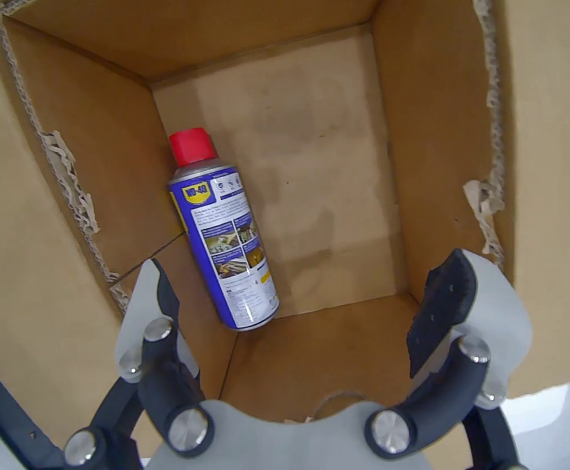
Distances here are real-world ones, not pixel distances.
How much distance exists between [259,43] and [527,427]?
696 mm

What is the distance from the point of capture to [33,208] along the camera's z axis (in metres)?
0.141

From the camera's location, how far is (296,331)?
306 mm

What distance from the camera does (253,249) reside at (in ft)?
0.842

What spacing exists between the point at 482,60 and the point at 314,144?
0.556ft

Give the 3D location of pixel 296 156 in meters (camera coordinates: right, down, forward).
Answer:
(0.012, -0.082, 0.278)

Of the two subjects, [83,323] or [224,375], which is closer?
[83,323]

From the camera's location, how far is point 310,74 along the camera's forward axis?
25.5 cm

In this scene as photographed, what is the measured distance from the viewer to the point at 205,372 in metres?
0.227

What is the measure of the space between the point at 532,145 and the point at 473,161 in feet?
0.095

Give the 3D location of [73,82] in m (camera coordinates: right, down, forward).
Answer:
(-0.129, -0.093, 0.166)

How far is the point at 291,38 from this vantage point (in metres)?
0.239

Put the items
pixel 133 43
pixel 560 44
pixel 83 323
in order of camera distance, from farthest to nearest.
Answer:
pixel 133 43 → pixel 83 323 → pixel 560 44

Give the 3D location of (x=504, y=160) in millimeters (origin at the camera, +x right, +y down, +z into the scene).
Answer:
(114, -39, 126)

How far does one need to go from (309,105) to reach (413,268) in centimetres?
20.6

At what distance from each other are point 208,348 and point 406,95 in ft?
0.905

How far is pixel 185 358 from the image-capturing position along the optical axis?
0.086 metres

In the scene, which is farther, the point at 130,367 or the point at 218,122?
the point at 218,122

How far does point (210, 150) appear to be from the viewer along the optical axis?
244mm

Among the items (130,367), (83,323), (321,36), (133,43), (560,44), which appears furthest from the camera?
(321,36)

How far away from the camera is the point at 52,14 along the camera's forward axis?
13.4 cm

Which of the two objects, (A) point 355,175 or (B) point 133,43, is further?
(A) point 355,175

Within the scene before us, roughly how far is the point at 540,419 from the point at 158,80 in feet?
2.447
